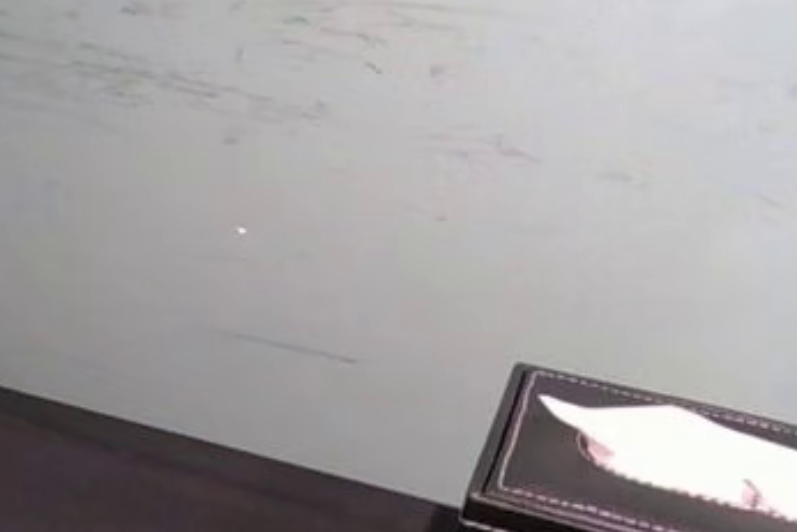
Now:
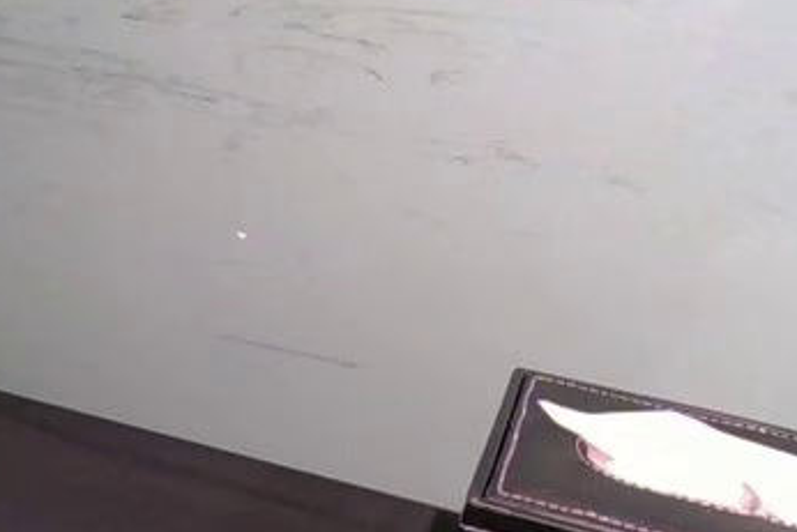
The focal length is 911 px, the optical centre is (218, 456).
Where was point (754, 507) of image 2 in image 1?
[755, 502]
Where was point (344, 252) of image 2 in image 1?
[344, 247]
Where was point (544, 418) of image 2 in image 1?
[545, 412]
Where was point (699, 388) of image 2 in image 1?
[697, 383]
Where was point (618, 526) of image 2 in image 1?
[619, 521]
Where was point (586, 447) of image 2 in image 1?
[587, 442]
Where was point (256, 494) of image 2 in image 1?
[256, 489]
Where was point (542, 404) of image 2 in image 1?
[543, 399]
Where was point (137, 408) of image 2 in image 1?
[136, 404]
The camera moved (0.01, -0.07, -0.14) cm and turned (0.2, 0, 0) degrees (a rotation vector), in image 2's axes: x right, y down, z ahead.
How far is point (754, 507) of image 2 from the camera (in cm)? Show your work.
Same point in image 1: (755, 502)
Lens distortion: small
With the camera's turn undone = (755, 502) rotated by (-0.2, 0, 0) degrees = (755, 505)
Disparity in y = 505 - 507 = -2 px, too small to triangulate
Depth by eye ≈ 31.0 cm
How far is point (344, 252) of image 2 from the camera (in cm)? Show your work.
Same point in image 1: (344, 247)
Lens distortion: small
With the camera's turn undone = (344, 247) rotated by (-0.2, 0, 0) degrees = (344, 250)
Disparity in y = 250 - 252 = -2 px, too small to triangulate
Depth by eye ≈ 70.3 cm
